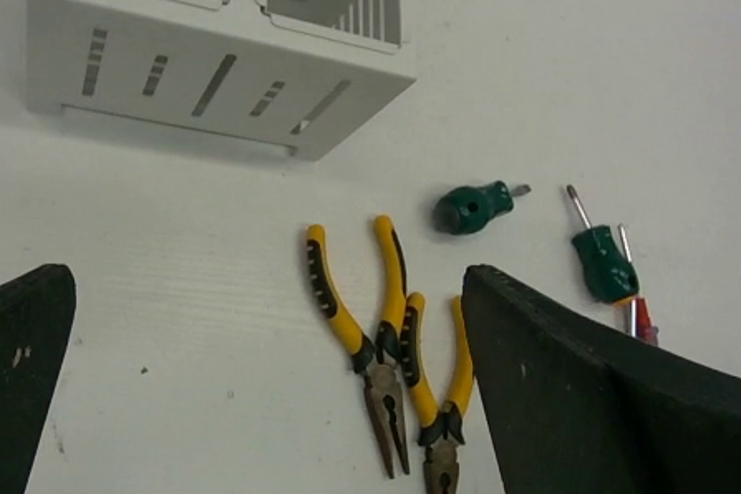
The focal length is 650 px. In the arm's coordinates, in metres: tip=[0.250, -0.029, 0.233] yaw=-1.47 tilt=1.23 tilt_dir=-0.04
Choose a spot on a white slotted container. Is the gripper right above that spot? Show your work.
White slotted container: at (237, 27)
Going straight down, the gripper lands at: (127, 359)
Offset right in the picture ≈ 0.021 m
Offset up in the picture ≈ 0.137 m
Picture right, in the arm's axes = (cos(yaw), sin(yaw)) = (cos(-1.47), sin(-1.47)) = (0.101, -0.995)
Picture up, in the arm's axes = (-sin(yaw), cos(yaw)) = (0.995, 0.101)
Move = offset right × picture right + offset up × picture up = 0.021 × (0.101, -0.995) + 0.137 × (0.995, 0.101) = (0.138, -0.007) m
Target = tip + move = (0.250, -0.029) + (0.138, -0.007) = (0.388, -0.036) m
Distance to move = √(0.138² + (-0.007)²) = 0.138 m
Lined up (within 0.02 m)? 0.138 ≥ 0.02, so no
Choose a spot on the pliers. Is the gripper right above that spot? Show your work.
Pliers: at (377, 358)
Going straight down, the gripper lands at: (127, 359)
Offset right in the picture ≈ 0.153 m
Offset up in the picture ≈ 0.005 m
Picture right, in the arm's axes = (cos(yaw), sin(yaw)) = (cos(-1.47), sin(-1.47)) = (0.101, -0.995)
Picture up, in the arm's axes = (-sin(yaw), cos(yaw)) = (0.995, 0.101)
Move = offset right × picture right + offset up × picture up = 0.153 × (0.101, -0.995) + 0.005 × (0.995, 0.101) = (0.020, -0.152) m
Target = tip + move = (0.250, -0.029) + (0.020, -0.152) = (0.270, -0.181) m
Distance to move = √(0.020² + (-0.152)²) = 0.153 m
Lined up (within 0.02 m)? 0.153 ≥ 0.02, so no
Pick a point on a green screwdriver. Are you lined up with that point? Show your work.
Green screwdriver: at (612, 280)
Going straight down, the gripper lands at: (127, 359)
Offset right in the picture ≈ 0.340 m
Offset up in the picture ≈ 0.063 m
Picture right, in the arm's axes = (cos(yaw), sin(yaw)) = (cos(-1.47), sin(-1.47)) = (0.101, -0.995)
Picture up, in the arm's axes = (-sin(yaw), cos(yaw)) = (0.995, 0.101)
Move = offset right × picture right + offset up × picture up = 0.340 × (0.101, -0.995) + 0.063 × (0.995, 0.101) = (0.097, -0.332) m
Target = tip + move = (0.250, -0.029) + (0.097, -0.332) = (0.347, -0.361) m
Distance to move = √(0.097² + (-0.332)²) = 0.346 m
Lined up (within 0.02 m)? 0.346 ≥ 0.02, so no
